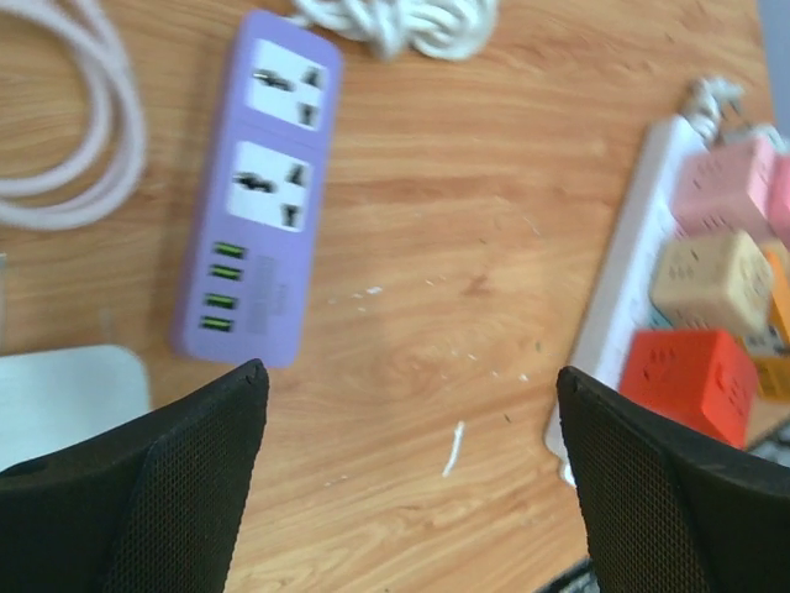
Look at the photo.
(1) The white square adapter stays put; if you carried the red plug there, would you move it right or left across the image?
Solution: Left.
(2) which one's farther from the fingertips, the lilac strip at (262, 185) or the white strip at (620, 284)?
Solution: The white strip.
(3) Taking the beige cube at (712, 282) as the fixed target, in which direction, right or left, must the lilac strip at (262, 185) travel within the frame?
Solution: Right.
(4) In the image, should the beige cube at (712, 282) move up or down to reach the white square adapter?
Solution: Down.
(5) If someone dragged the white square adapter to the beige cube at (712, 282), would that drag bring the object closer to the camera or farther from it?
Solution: Farther.
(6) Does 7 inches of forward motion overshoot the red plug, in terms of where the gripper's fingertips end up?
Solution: Yep.
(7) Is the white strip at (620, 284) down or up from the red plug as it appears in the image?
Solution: Up.
